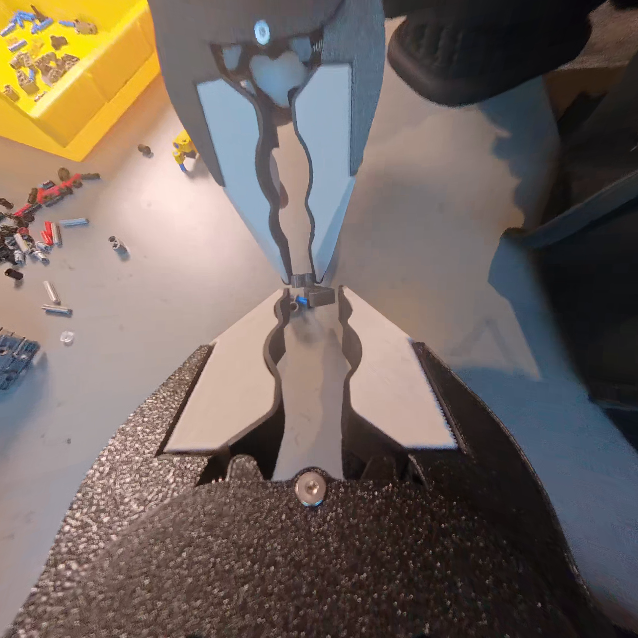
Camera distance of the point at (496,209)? It's about 213 millimeters away.
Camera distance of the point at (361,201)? It's about 227 millimeters away.
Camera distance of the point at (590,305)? It's about 146 millimeters away.
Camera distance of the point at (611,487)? It's about 149 millimeters away.
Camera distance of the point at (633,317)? It's about 125 millimeters away.
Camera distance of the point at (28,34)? It's about 341 millimeters away.
